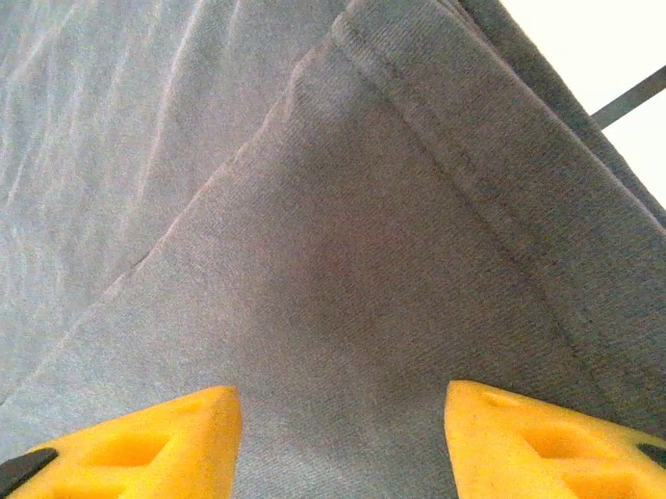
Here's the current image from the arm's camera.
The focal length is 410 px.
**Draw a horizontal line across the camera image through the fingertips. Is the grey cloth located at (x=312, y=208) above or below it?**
above

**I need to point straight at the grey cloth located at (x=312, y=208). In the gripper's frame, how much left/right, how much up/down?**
left by 0.8 cm, then up by 3.0 cm

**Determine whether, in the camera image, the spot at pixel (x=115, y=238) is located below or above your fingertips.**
above

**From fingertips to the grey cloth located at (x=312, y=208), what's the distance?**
5.6 cm

